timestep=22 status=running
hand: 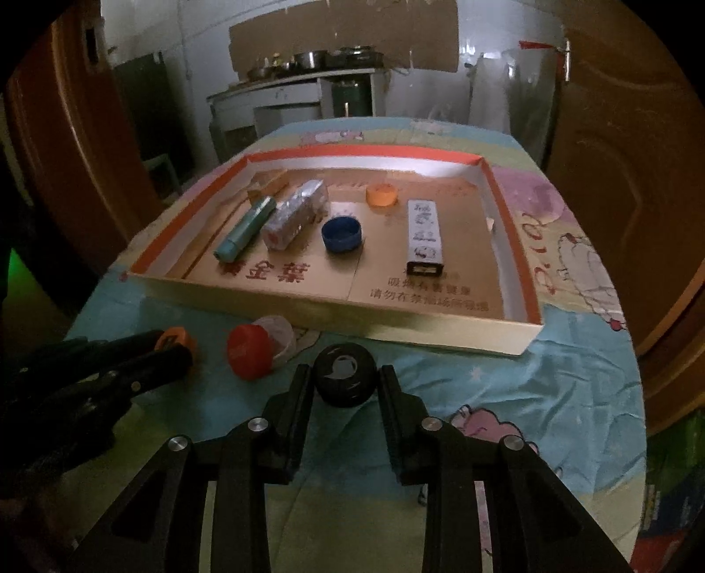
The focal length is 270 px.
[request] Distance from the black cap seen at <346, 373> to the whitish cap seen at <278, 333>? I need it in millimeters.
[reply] 53 millimetres
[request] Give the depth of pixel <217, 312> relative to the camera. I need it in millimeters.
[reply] 180 millimetres
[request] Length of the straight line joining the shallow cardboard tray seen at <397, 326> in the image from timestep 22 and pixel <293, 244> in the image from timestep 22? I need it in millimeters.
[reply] 120 millimetres
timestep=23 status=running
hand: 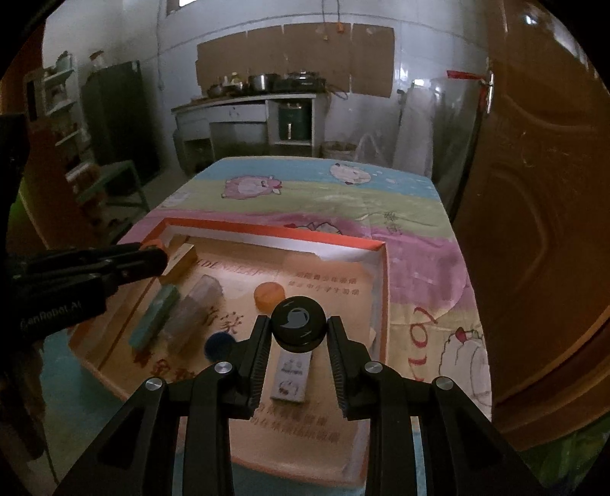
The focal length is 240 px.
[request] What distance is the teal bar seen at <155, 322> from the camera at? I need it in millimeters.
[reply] 200 millimetres
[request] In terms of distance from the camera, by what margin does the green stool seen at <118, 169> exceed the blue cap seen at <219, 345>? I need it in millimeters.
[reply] 894 millimetres
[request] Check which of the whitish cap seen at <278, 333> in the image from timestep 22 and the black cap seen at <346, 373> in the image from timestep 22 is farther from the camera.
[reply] the whitish cap
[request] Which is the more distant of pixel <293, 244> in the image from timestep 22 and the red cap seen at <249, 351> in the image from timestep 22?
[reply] pixel <293, 244> in the image from timestep 22
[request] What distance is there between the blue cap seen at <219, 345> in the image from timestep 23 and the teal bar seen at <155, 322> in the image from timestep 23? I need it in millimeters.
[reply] 81 millimetres
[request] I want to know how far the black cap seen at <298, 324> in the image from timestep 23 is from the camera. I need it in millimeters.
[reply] 118 millimetres
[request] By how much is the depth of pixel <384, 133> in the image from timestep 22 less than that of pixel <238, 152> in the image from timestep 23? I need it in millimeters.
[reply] 1431 millimetres
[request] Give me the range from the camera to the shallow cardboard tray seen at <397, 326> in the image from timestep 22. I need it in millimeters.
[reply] 139 millimetres
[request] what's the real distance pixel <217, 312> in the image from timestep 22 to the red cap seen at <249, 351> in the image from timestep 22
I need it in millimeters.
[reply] 66 millimetres
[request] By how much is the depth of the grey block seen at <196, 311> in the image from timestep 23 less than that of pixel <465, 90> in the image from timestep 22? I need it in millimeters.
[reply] 1145 millimetres
